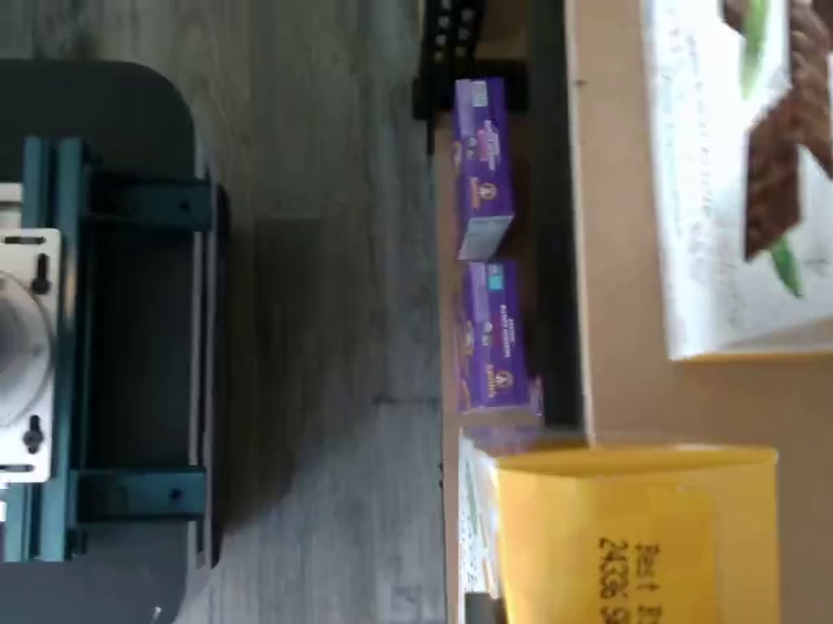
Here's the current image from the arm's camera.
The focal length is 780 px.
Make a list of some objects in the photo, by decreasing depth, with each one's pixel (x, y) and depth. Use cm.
1. purple box: [480, 144], 77.3 cm
2. purple box: [490, 350], 74.4 cm
3. teal metal frame: [65, 190], 62.0 cm
4. white food box: [738, 92], 22.0 cm

